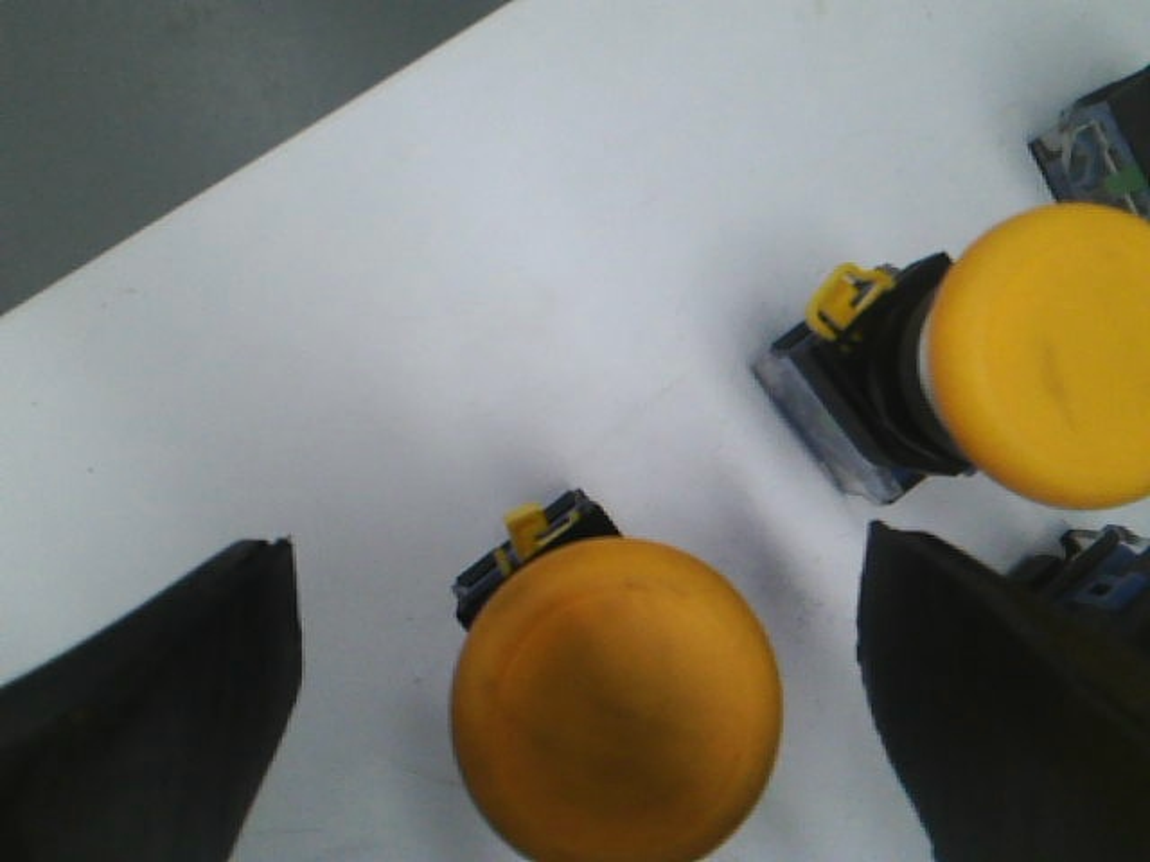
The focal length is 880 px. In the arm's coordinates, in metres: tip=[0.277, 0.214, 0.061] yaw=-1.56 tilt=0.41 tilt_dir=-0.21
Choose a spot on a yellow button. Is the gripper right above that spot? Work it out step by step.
Yellow button: pixel (617, 699)
Going straight down, the gripper lands at: (573, 646)
Offset right in the image ≈ 0.003 m
Offset up in the image ≈ -0.002 m
Image right, in the arm's axes = (cos(yaw), sin(yaw)) = (cos(-1.56), sin(-1.56)) = (0.011, -1.000)
Image up, in the arm's axes = (-sin(yaw), cos(yaw)) = (1.000, 0.011)
Move = offset right × image right + offset up × image up = 0.003 × (0.011, -1.000) + (-0.002) × (1.000, 0.011) = (-0.002, -0.003) m
New position = tip + move = (0.277, 0.214) + (-0.002, -0.003) = (0.275, 0.211) m
Length of the move = √((-0.002)² + (-0.003)²) = 0.004 m
Lined up (within 0.02 m)? 0.004 < 0.02, so yes
